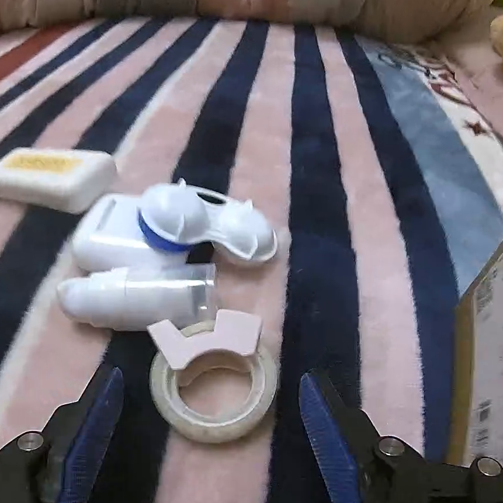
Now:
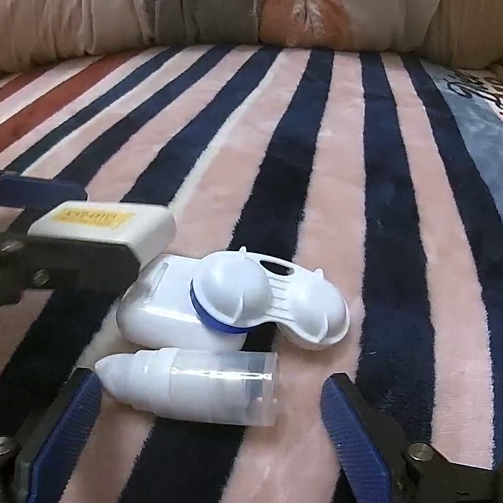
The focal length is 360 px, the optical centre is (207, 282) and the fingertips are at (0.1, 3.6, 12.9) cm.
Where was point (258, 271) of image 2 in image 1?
[196, 199]
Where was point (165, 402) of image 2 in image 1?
[120, 316]
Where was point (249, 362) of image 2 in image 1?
[193, 272]
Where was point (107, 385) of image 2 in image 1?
[68, 306]
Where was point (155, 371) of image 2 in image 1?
[109, 290]
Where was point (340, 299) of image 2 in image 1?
[268, 225]
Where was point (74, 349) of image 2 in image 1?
[34, 280]
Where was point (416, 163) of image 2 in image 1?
[340, 122]
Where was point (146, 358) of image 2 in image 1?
[100, 280]
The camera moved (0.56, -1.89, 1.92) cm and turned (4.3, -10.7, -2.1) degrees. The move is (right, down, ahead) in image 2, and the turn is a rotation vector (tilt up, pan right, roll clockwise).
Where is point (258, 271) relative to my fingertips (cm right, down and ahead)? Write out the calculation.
In image 1: (196, 199)
Lens distortion: small
Corrected for the turn = (196, 199) rotated by (-4.3, 10.7, 2.1) degrees = (266, 227)
Shift in y = 227 - 271 = -44 px
Pixels from centre = 227 - 282 = -55 px
Depth = (focal length * move down - pixels from centre * move ahead) / shift = (360 * (-1.89) - (-55) * 1.92) / (-44) = (-680.4 - (-105.6)) / (-44) = -574.8 / (-44) = 13.1 cm
Right of the camera = (x - centre x) * depth / focal length = (258 - 207) * 13.1 / 360 = 1.9 cm
Down from the camera = (y - centre y) * depth / focal length = (271 - 282) * 13.1 / 360 = -0.4 cm
From the fingertips = (right, down, depth) - fingertips = (1.9, -0.4, 13.1) - (0.1, 3.6, 12.9) = (1.8, -4.0, 0.2) cm
Between the fingers? no
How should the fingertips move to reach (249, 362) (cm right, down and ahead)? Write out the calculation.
In image 1: (193, 272)
Lens distortion: small
Corrected for the turn = (193, 272) rotated by (-4.3, 10.7, 2.1) degrees = (261, 300)
Shift in y = 300 - 362 = -62 px
Pixels from centre = 300 - 282 = 18 px
Depth = (focal length * move down - pixels from centre * move ahead) / shift = (360 * (-1.89) - 18 * 1.92) / (-62) = (-680.4 - 34.56) / (-62) = -714.96 / (-62) = 11.5 cm
Right of the camera = (x - centre x) * depth / focal length = (249 - 207) * 11.5 / 360 = 1.3 cm
Down from the camera = (y - centre y) * depth / focal length = (362 - 282) * 11.5 / 360 = 2.6 cm
From the fingertips = (right, down, depth) - fingertips = (1.3, 2.6, 11.5) - (0.1, 3.6, 12.9) = (1.2, -1.0, -1.4) cm
Between the fingers? maybe
